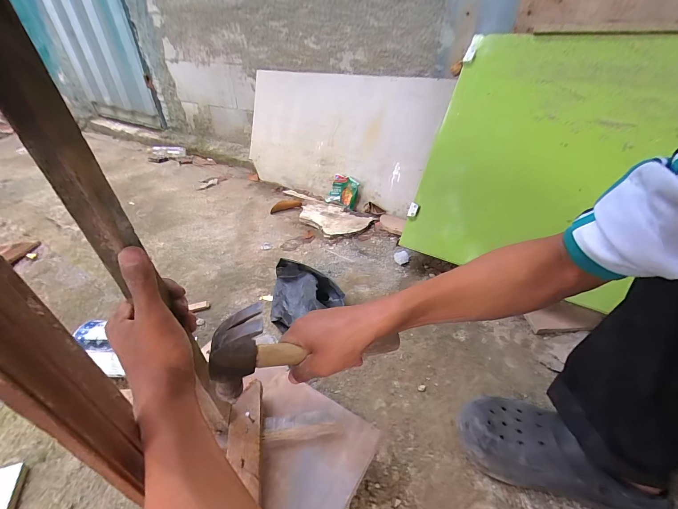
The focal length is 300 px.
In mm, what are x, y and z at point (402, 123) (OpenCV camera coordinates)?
(232, -482, 1113)

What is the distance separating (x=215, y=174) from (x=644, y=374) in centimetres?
156.8

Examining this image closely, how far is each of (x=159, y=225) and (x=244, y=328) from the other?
100.4 centimetres

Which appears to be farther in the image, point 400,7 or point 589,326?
point 400,7

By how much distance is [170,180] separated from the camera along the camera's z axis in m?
1.446

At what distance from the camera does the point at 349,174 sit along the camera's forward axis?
3.944 ft

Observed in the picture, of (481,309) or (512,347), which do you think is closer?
(481,309)

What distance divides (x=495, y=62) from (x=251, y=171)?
1.101 m

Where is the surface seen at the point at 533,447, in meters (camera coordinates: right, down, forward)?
(0.278, 0.277, 0.435)

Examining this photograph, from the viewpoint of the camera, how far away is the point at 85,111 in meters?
2.152

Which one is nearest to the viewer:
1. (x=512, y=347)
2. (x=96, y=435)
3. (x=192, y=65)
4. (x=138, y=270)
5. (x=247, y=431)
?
(x=96, y=435)

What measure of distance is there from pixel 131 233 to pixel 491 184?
76.3cm

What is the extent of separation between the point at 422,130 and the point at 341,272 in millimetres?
662

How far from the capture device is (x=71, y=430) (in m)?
0.165

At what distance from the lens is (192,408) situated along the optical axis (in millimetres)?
236

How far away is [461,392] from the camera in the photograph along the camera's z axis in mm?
579

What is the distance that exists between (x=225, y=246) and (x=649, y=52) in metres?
1.188

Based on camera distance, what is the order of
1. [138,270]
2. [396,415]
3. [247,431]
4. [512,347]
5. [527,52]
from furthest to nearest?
[527,52]
[512,347]
[396,415]
[247,431]
[138,270]

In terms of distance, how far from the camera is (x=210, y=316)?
0.757 metres

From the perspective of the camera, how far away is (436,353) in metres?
0.658

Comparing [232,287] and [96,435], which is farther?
[232,287]

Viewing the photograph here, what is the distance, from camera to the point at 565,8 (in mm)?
745

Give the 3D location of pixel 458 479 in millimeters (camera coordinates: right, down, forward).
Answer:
(185, 349, 470)
